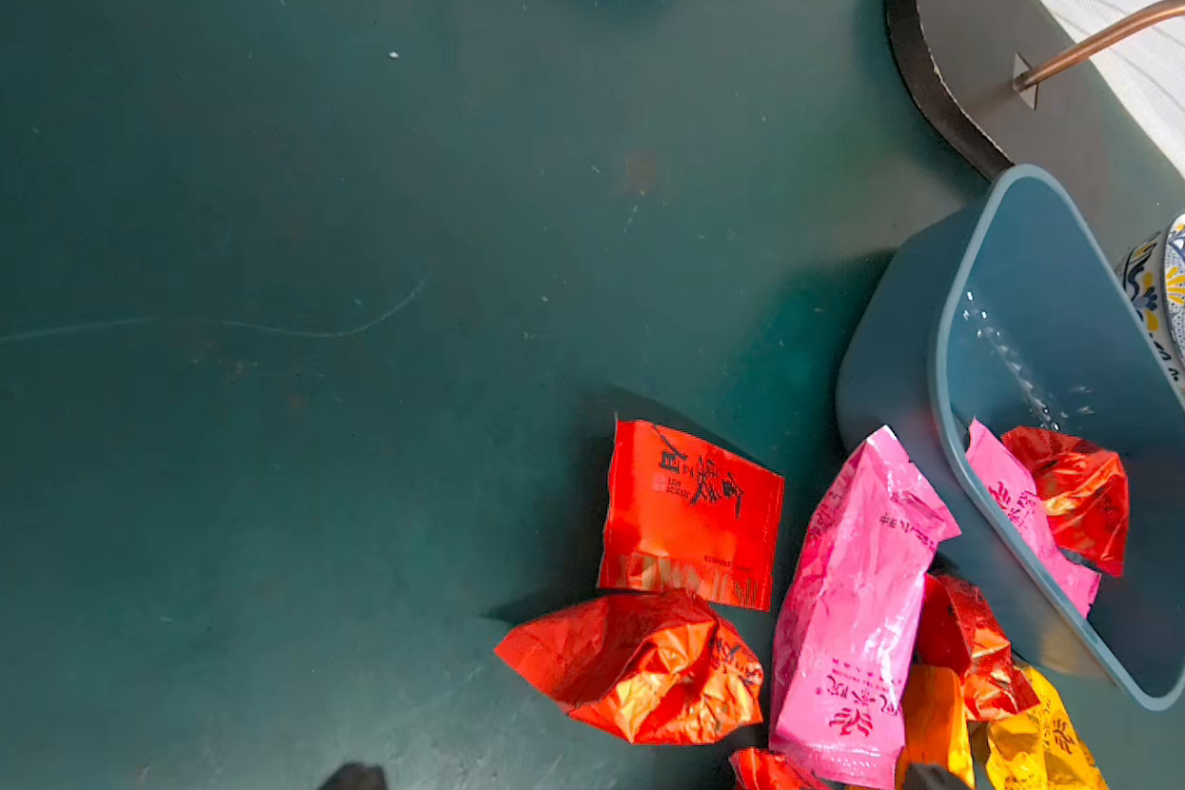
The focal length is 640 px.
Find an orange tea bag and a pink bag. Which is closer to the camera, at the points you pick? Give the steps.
Orange tea bag: pixel (646, 665), depth ≈ 18.4 cm
Pink bag: pixel (880, 523), depth ≈ 23.9 cm
Comparison: 18.4 < 23.9
Answer: orange tea bag
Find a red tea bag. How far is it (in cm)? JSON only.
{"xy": [1084, 487], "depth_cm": 32.9}
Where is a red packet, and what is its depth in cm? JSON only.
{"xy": [697, 503], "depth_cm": 23.3}
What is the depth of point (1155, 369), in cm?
33.3
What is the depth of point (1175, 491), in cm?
35.8
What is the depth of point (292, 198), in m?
0.190
